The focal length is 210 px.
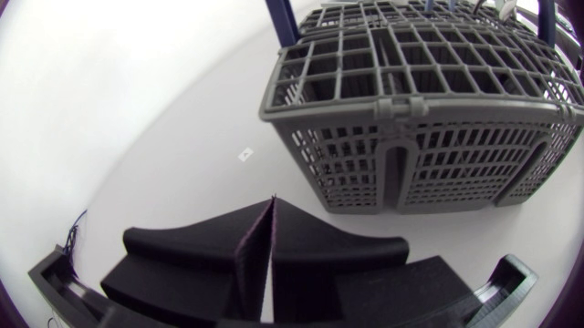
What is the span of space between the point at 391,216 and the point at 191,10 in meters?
0.618

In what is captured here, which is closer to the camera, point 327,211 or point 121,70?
point 327,211

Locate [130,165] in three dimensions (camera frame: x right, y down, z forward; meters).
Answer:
(-0.368, 0.040, 0.400)

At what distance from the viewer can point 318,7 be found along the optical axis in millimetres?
585

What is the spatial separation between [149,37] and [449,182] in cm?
62.4

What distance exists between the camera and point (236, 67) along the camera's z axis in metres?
0.461

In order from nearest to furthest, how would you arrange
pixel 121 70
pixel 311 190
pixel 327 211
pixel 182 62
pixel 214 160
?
pixel 327 211, pixel 311 190, pixel 214 160, pixel 121 70, pixel 182 62

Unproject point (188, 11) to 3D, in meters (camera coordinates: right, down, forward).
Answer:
(-0.258, -0.373, 0.427)

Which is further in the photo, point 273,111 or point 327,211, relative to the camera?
point 327,211

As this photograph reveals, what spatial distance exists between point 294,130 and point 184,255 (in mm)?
76

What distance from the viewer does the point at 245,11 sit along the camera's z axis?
53.0 centimetres

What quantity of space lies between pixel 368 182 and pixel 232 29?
1.954ft

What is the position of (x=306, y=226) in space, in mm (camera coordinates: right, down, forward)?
(7, 25, 63)

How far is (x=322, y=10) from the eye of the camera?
0.159 metres

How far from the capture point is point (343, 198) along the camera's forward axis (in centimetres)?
14.7

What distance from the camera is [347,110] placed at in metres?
0.082

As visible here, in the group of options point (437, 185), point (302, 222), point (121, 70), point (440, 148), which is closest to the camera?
point (302, 222)

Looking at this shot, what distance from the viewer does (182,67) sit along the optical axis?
1.616ft

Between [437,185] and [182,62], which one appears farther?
[182,62]

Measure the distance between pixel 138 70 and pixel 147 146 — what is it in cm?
20.5

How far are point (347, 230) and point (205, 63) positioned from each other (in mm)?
561

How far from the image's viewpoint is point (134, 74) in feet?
1.344

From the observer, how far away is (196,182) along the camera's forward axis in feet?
0.867
